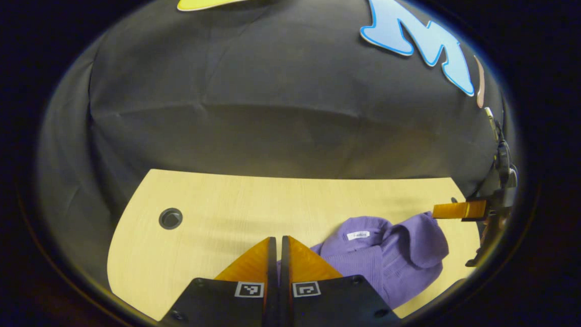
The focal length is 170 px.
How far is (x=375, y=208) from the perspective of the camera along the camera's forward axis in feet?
1.143

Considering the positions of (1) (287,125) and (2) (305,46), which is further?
(1) (287,125)

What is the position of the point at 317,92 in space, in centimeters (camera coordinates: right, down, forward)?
(4.9, -14.2, 25.8)

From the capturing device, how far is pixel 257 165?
1.211 feet

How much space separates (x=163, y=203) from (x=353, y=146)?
45.3 cm

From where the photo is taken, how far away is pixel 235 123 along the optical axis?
0.956 feet

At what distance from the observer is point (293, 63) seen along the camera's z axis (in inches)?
8.67

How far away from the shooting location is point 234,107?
0.269m

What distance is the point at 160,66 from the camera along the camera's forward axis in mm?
180

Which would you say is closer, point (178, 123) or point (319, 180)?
point (178, 123)

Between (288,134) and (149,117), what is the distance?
332mm

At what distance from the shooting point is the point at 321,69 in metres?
0.228

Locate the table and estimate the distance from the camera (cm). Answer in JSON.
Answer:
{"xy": [216, 202], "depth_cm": 30.6}

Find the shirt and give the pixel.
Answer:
(384, 253)

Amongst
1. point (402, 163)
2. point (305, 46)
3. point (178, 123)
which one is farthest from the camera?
point (402, 163)

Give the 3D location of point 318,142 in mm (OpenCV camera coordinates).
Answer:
(59, -50, 333)

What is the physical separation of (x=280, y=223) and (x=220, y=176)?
0.194 m

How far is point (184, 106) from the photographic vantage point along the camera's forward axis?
253 millimetres

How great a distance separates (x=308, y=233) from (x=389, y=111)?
0.326 meters
